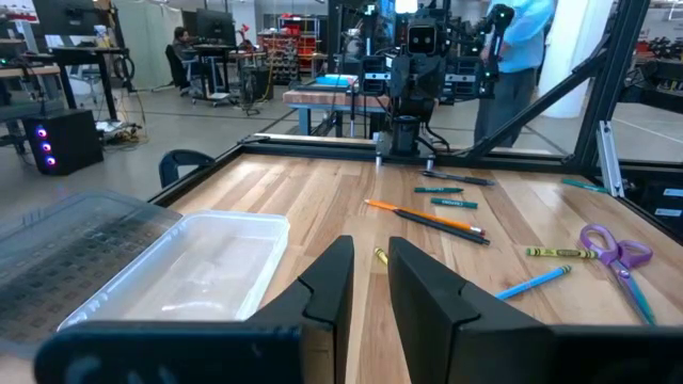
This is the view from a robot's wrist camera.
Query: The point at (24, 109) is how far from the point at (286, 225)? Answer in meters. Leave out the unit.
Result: 3.669
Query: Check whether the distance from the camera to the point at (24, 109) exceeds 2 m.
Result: yes
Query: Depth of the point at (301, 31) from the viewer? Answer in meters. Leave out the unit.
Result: 4.877
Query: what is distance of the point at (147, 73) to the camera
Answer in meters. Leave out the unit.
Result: 4.823
